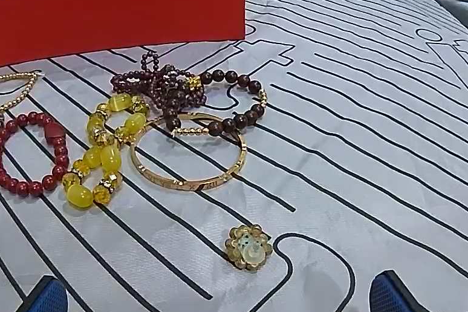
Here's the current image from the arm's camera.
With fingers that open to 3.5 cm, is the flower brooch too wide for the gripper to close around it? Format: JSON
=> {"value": false}
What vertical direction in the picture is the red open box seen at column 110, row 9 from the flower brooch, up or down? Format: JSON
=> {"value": "up"}
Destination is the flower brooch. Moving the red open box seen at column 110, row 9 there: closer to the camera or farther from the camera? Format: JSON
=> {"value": "closer"}
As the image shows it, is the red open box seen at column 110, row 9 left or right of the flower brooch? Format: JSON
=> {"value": "left"}
